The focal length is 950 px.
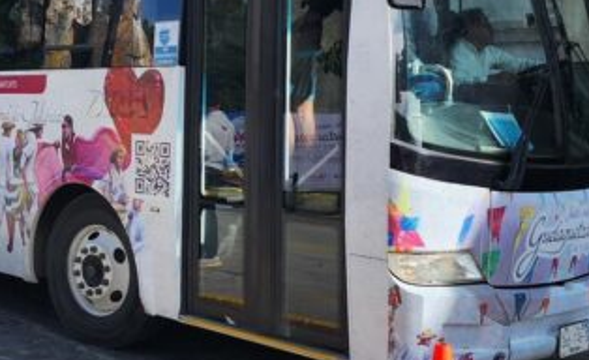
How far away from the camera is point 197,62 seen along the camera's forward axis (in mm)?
5109

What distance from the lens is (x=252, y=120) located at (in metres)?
4.87

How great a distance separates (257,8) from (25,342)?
8.75ft

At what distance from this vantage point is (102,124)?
5613mm

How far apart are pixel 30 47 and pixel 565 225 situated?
3.48 metres

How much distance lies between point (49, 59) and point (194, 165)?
1522 mm

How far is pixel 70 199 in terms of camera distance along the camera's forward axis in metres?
6.01

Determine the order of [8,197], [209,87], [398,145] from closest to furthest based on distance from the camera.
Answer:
1. [398,145]
2. [209,87]
3. [8,197]

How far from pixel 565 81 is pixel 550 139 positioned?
32cm

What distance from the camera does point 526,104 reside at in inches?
184

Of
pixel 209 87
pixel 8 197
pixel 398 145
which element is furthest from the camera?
pixel 8 197

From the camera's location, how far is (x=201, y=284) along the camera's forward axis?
203 inches

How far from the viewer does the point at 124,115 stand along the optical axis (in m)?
5.46

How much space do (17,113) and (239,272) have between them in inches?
86.9

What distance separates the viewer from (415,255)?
4319 millimetres

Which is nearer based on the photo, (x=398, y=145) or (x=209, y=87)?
(x=398, y=145)

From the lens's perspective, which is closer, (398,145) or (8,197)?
(398,145)

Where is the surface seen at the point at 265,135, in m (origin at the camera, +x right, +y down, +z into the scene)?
(-0.15, -0.22, 4.83)

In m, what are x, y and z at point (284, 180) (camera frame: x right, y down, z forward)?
(-0.06, 0.00, 4.76)

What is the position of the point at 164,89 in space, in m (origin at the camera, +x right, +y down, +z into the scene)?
(-0.73, -0.51, 5.25)

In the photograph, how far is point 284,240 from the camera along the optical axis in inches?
188

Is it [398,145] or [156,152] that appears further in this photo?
[156,152]

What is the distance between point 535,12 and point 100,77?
2.48 metres
